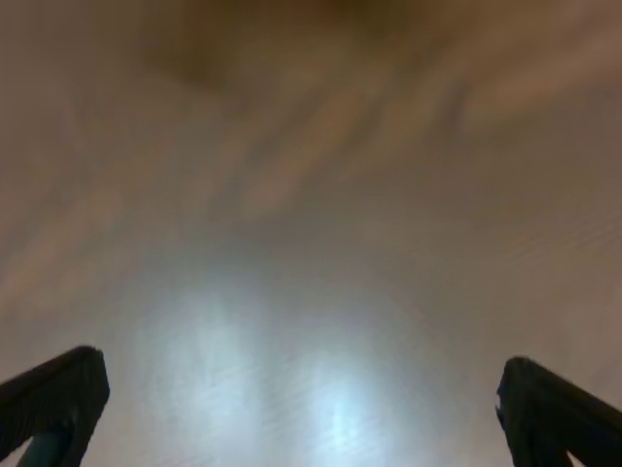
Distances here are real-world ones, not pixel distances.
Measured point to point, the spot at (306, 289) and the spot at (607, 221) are 14.7 cm apart.
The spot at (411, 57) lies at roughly 18.0 cm from the camera.
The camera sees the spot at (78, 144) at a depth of 18.1 cm.
